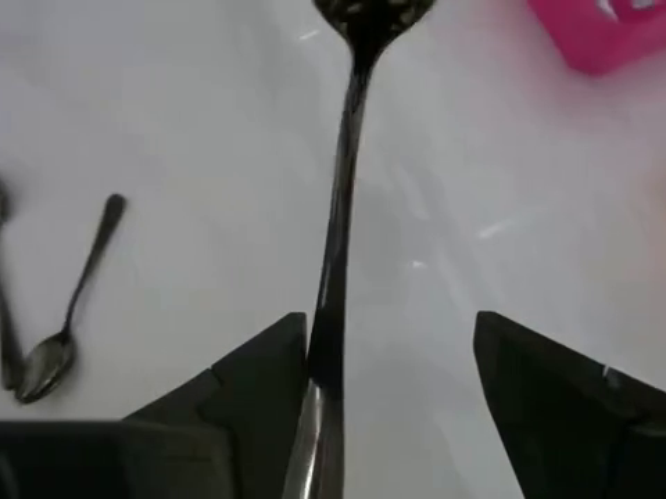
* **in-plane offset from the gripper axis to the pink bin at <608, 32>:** 6.6 inches right, then 3.5 inches up
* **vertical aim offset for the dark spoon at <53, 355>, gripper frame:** 5.3 inches down
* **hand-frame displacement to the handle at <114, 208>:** 8.1 inches left, then 1.6 inches down, then 10.5 inches forward
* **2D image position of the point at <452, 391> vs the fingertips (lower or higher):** lower
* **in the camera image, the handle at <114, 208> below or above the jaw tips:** above
